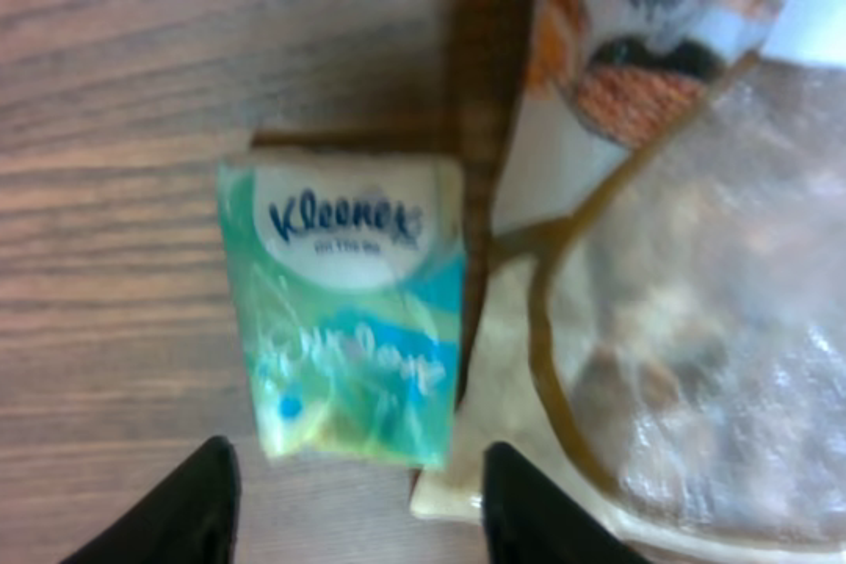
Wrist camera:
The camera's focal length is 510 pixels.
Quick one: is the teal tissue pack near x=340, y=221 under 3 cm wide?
no
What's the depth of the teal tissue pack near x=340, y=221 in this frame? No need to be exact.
It's roughly 4 in from the lens.
